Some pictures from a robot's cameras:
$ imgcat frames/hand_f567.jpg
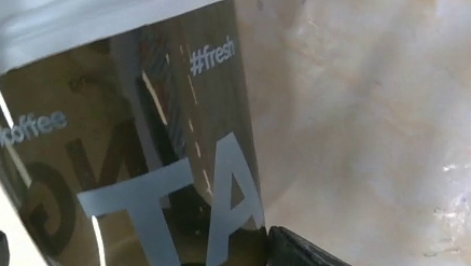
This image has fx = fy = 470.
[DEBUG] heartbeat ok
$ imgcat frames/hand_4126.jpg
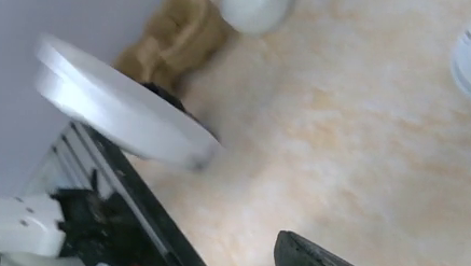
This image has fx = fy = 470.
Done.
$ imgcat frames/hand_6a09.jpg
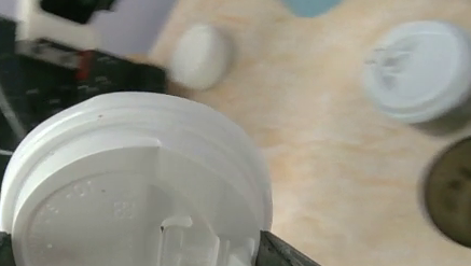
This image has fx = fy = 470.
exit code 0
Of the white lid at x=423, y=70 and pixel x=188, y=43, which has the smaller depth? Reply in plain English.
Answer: The white lid at x=423, y=70 is the nearer one.
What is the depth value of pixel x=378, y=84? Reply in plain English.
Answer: Around 43.8 cm.
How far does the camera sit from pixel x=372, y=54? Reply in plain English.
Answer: About 45.2 cm from the camera.
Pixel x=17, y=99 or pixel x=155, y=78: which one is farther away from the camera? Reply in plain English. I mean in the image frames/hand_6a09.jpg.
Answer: It would be pixel x=155, y=78.
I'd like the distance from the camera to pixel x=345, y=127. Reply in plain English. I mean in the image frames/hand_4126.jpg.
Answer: I'd say 55.6 cm.
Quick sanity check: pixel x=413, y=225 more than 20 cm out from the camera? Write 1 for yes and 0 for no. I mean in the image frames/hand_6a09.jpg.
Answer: 1
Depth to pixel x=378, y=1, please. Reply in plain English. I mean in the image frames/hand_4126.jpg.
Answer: I'd say 59.6 cm.
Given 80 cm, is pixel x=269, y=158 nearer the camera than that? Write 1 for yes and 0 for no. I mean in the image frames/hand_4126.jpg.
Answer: 1
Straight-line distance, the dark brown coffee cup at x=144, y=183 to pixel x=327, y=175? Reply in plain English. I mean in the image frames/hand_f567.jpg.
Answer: approx 8.0 cm
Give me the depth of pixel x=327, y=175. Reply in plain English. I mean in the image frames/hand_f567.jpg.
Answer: I'd say 16.5 cm.
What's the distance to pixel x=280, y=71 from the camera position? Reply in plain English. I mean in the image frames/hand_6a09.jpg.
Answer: I'd say 64.7 cm.
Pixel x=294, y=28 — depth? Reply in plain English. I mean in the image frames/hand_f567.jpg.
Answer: It's about 16.0 cm away.
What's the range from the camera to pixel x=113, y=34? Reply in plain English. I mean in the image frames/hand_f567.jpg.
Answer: About 9.4 cm.
